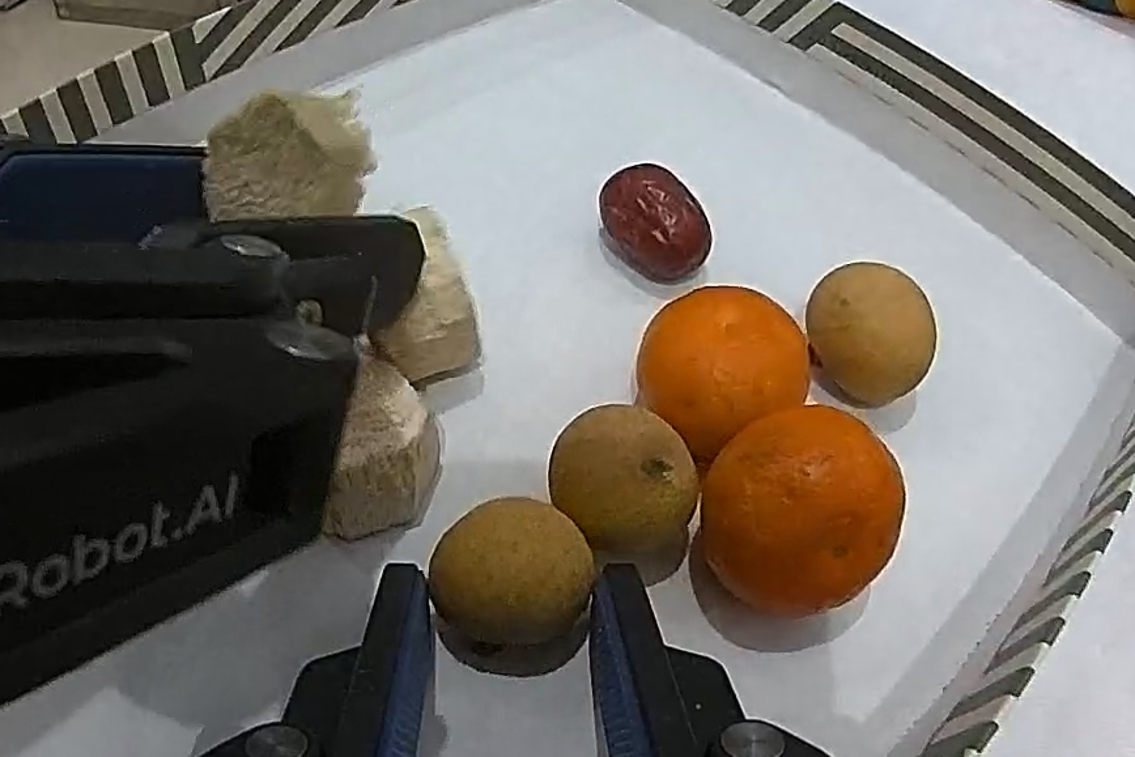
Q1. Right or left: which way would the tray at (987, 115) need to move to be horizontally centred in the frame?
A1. left

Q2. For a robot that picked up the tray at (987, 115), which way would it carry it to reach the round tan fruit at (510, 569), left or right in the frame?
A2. left

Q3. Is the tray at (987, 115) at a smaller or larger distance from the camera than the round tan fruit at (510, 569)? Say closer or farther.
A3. farther

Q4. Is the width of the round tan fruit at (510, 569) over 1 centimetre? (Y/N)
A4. Y

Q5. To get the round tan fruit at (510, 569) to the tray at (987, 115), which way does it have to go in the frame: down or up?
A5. up

